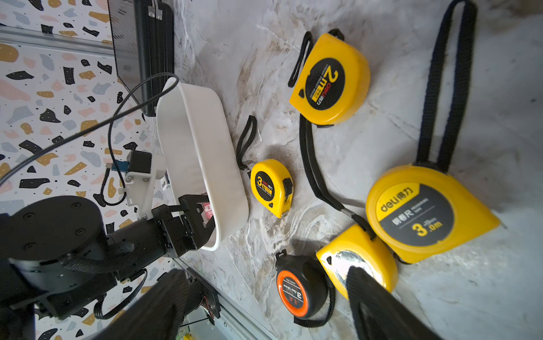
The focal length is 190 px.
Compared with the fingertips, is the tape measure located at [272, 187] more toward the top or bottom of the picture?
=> Top.
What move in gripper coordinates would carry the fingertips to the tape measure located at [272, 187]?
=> 4 mm to the right, 24 mm down, 120 mm forward.
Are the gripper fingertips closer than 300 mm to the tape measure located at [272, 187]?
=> Yep.
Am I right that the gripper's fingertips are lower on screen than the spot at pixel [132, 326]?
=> Nope.
